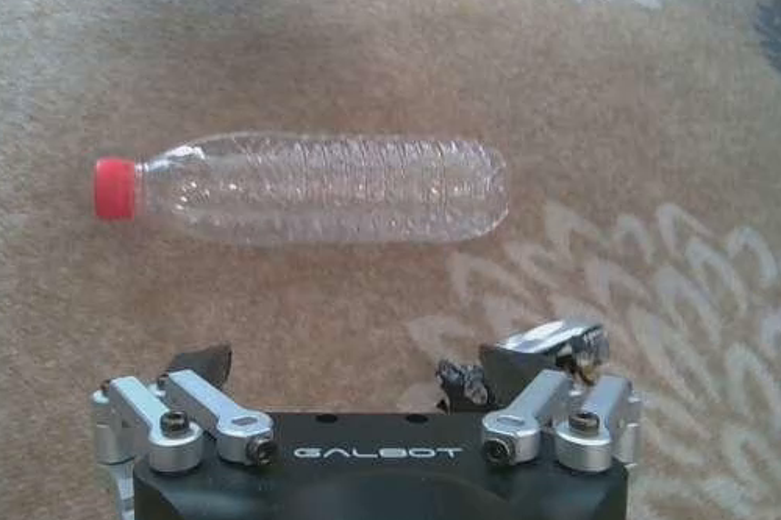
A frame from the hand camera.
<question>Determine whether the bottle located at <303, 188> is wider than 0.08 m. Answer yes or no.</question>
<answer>No.</answer>
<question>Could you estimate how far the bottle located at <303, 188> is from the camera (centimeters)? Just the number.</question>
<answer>32.4</answer>
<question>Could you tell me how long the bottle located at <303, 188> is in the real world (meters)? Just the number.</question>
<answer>0.224</answer>
